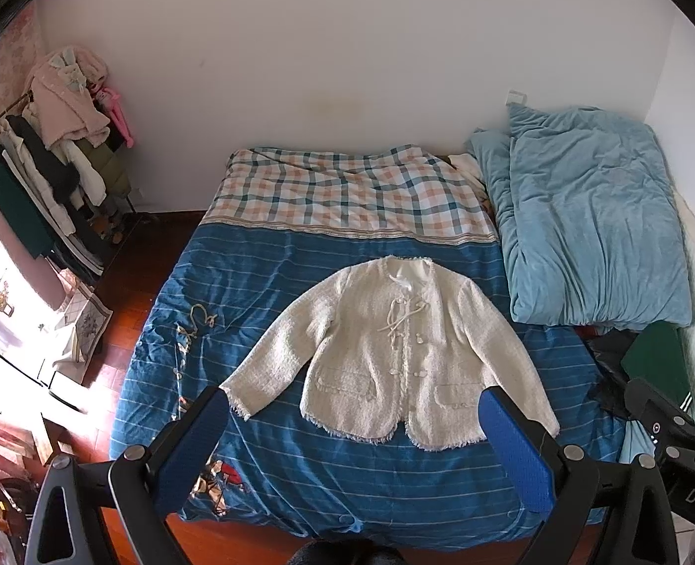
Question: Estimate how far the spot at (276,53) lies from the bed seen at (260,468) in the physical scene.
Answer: 138.4 centimeters

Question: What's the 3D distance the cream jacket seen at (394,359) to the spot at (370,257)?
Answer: 34.5 centimeters

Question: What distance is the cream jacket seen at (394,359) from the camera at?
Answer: 76.1 centimeters

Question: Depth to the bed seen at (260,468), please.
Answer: 57.2 centimeters

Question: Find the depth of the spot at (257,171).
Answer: 122.1 centimeters

